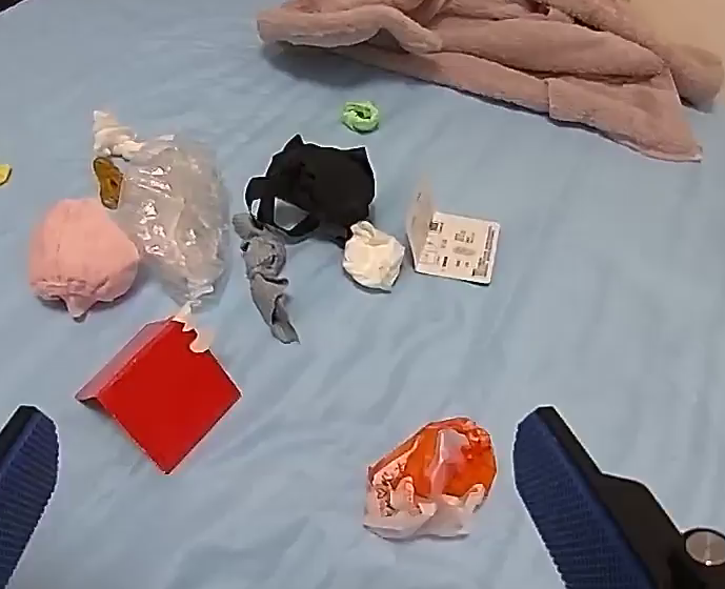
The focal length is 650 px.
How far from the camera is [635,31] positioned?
78.5 centimetres

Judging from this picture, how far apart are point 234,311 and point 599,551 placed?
479 millimetres

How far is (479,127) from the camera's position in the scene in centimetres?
75.7

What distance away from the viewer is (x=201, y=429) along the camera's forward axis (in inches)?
18.30

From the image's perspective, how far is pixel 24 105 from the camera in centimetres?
71.9

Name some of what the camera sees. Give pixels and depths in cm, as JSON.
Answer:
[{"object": "wrapper", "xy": [430, 476], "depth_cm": 41.8}]

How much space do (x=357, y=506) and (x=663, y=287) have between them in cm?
38.3

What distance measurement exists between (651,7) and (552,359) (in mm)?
639

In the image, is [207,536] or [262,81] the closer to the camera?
[207,536]

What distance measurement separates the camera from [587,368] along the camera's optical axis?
0.54m

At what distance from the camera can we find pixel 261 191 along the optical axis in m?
0.57

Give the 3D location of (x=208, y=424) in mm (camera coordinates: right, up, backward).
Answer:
(-113, -98, -470)

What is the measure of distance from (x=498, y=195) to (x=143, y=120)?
41.3 cm

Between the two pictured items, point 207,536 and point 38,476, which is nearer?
point 38,476

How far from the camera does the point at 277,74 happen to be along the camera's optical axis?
2.604ft

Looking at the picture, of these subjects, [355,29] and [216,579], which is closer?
[216,579]

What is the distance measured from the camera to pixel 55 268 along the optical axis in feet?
1.59

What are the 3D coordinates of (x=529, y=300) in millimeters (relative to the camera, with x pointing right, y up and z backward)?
(154, -7, -584)
